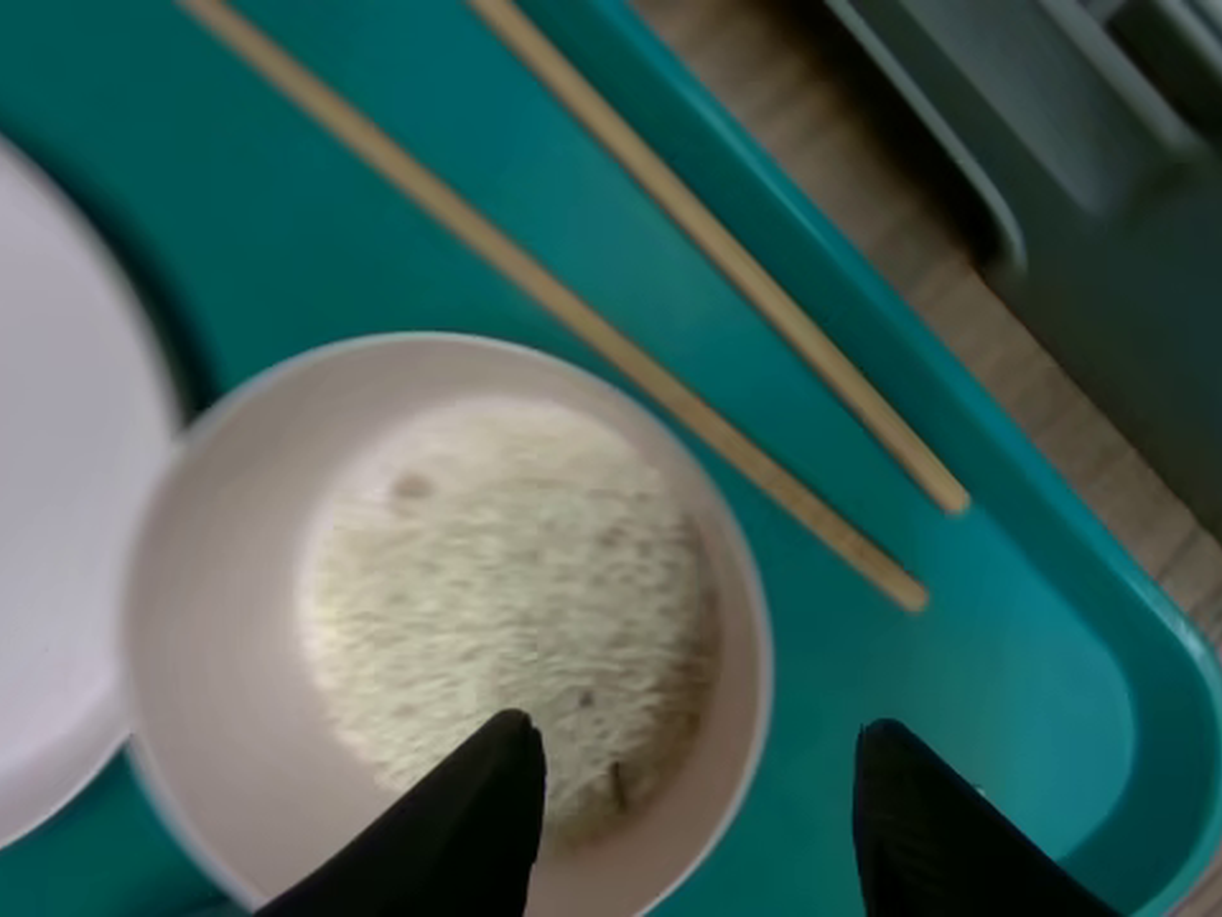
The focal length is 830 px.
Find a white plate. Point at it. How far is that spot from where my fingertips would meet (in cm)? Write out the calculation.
Where the fingertips would meet: pixel (693, 755), depth ≈ 9.5 cm
White plate: pixel (29, 393), depth ≈ 18.8 cm
Forward = object depth − fingertip depth = 18.8 − 9.5 = 9.3 cm
Right of the fingertips ≈ -15.3 cm
Down from the fingertips ≈ -5.0 cm
Distance = √(forward² + right² + down²) = √(9.3² + (-15.3)² + (-5.0)²) = 18.6 cm
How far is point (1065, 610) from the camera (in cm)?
18.7
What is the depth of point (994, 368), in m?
0.18
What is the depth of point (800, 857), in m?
0.20
